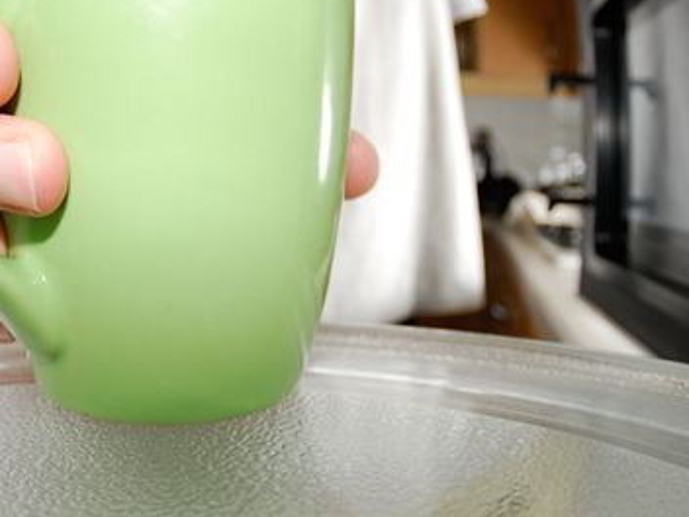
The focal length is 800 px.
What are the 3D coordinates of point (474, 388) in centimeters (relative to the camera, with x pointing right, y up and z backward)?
(4, -4, -29)

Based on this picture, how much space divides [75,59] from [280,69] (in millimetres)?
55

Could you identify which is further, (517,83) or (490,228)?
(517,83)

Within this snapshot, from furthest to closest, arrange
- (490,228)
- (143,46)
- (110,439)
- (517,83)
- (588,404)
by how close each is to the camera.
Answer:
(517,83)
(490,228)
(588,404)
(110,439)
(143,46)

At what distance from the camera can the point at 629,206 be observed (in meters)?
0.82

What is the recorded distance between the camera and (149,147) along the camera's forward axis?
200 millimetres

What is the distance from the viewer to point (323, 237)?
24 centimetres

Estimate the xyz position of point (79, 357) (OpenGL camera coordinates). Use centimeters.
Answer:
(-7, -3, -22)

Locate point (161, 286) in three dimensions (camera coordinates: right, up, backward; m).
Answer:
(-0.05, -0.01, -0.21)

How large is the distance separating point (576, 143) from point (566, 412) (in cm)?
279

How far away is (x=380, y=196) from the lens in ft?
3.67

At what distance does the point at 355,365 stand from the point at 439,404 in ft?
0.16

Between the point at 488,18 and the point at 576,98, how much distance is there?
51cm

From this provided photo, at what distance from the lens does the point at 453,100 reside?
44.2 inches

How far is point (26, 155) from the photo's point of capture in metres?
0.20

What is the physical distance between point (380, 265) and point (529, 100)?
2.11m

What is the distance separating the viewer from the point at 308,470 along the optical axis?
0.70 ft

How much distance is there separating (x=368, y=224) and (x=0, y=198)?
2.98ft

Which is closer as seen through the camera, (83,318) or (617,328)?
(83,318)

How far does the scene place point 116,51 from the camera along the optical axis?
197mm

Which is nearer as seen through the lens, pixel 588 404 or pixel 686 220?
pixel 588 404

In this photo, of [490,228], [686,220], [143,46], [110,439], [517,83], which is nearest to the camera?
[143,46]

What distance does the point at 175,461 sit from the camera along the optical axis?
0.22 metres
